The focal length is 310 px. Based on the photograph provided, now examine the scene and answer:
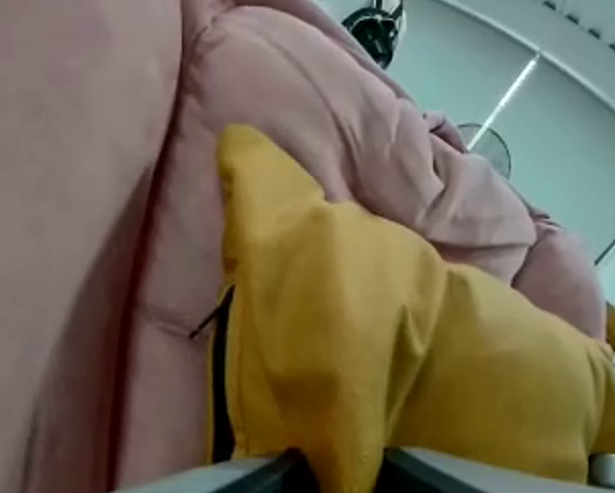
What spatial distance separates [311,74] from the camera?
181 mm

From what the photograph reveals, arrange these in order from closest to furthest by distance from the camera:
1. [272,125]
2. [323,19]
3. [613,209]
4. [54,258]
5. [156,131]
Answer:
[54,258] → [156,131] → [272,125] → [323,19] → [613,209]

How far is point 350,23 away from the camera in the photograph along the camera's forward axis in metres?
1.463

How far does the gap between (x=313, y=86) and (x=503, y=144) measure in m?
2.759

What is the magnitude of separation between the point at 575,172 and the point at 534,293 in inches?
128.24

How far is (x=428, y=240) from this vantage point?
22.8 centimetres

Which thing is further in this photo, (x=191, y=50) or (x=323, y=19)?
(x=323, y=19)

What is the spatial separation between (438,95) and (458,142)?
3388 mm

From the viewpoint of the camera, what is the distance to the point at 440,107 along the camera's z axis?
3.034 metres

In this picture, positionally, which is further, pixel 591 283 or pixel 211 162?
pixel 591 283

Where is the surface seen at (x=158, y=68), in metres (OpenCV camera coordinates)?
(-0.074, -0.089, 0.141)

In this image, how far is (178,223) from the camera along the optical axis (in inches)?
6.32

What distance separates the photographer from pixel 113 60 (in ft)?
0.384

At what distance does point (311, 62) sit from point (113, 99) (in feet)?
0.379

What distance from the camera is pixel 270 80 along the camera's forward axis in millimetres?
173

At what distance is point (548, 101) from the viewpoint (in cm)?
248.3

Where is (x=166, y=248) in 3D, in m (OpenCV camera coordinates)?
(-0.074, 0.000, 0.158)

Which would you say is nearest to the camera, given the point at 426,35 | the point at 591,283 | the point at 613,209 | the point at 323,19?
the point at 323,19

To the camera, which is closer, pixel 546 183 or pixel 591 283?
pixel 591 283

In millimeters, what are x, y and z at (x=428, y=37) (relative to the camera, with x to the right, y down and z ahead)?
(1244, -2333, 2994)

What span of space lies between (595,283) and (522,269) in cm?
11.6

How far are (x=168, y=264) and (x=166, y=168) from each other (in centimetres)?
5.2

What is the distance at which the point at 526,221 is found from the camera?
0.298m
